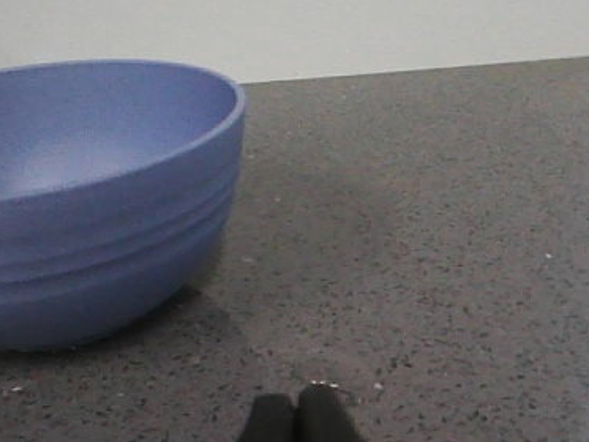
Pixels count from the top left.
dist the grey stone counter at 469,239 to the ribbed bowl at 29,199? In centimeters, please. A rough figure will do.
Answer: 19 cm
Give me the depth of the ribbed bowl at 29,199. In centimeters, please. A rough figure will do.
Answer: 20 cm
What depth does the camera see the point at 37,79 at? In centimeters, please. A rough figure will do.
Answer: 33 cm
For this image, determine the depth of the grey stone counter at 469,239. In centimeters, please. A rough figure will do.
Answer: 32 cm
The point at 248,21 or the point at 93,283, which one's closer?
Answer: the point at 93,283
What is the range offset of the point at 490,193 behind the point at 269,438? In centimeters, please. A rough figure will do.
Answer: 27 cm
